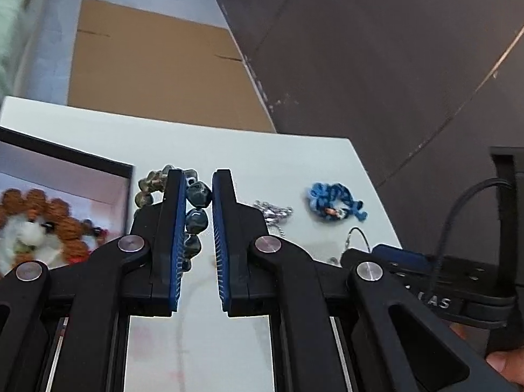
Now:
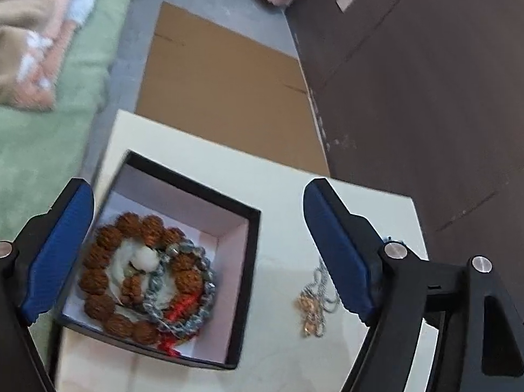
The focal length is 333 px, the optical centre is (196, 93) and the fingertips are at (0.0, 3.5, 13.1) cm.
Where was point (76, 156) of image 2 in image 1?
out of view
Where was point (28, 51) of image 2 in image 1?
out of view
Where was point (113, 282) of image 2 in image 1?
[4, 259]
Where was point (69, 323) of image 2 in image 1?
out of view
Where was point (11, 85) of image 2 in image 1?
out of view
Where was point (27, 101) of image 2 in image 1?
out of view
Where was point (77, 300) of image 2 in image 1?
out of view
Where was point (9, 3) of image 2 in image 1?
out of view
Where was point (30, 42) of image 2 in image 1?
out of view
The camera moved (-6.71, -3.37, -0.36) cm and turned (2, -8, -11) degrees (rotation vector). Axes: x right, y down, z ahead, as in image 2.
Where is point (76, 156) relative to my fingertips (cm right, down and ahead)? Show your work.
Match in image 1: out of view, so can't triangulate
Depth ≈ 26.5 cm
Right of the camera ≈ -10.1 cm
Down from the camera ≈ 5.3 cm
From the fingertips = (right, down, depth) − fingertips = (-10.1, 5.3, 26.5) − (0.0, 3.5, 13.1) = (-10.1, 1.8, 13.4) cm
Between the fingers? no
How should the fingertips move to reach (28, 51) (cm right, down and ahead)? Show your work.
Match in image 1: out of view, so can't triangulate
Depth ≈ 25.8 cm
Right of the camera ≈ -14.4 cm
Down from the camera ≈ -3.6 cm
From the fingertips = (right, down, depth) − fingertips = (-14.4, -3.6, 25.8) − (0.0, 3.5, 13.1) = (-14.4, -7.1, 12.7) cm
Between the fingers? no
